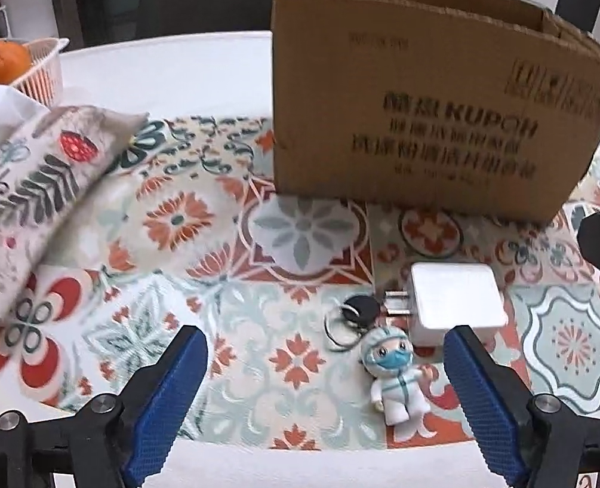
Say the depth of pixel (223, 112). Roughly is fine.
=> 35 centimetres.
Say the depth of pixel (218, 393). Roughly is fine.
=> 18 centimetres.
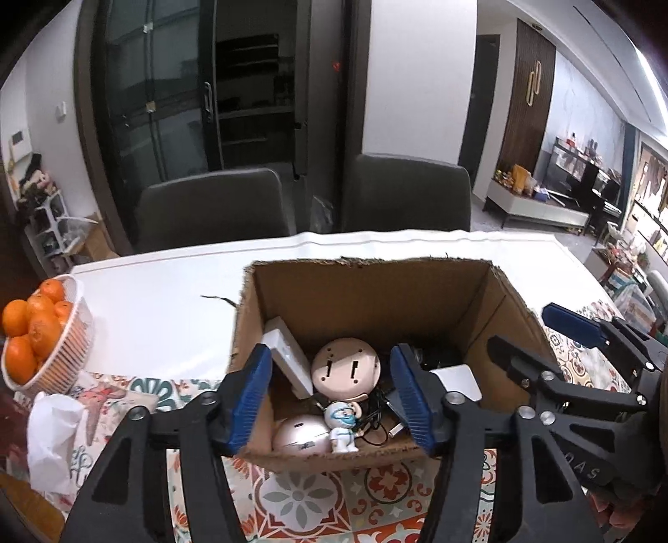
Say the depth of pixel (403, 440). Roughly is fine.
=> 22 centimetres.
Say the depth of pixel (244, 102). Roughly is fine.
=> 238 centimetres.
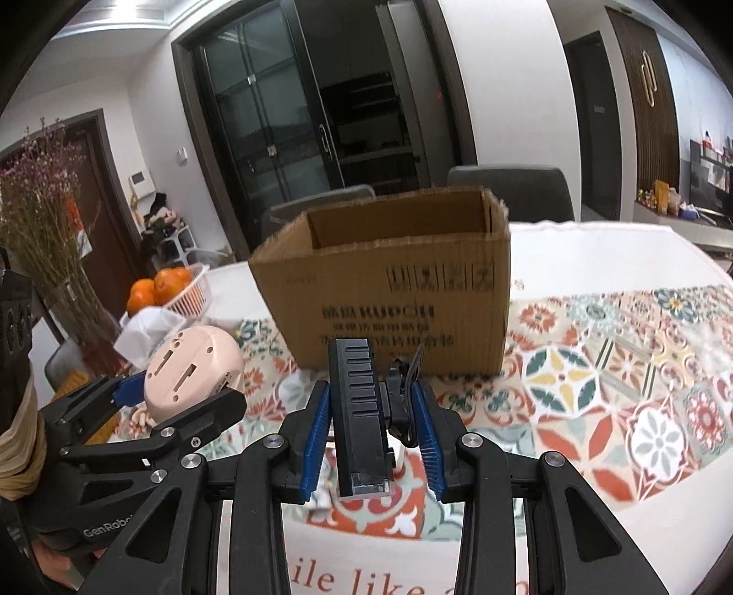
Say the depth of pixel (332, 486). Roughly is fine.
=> 20 centimetres.
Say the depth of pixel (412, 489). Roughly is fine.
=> 19 centimetres.
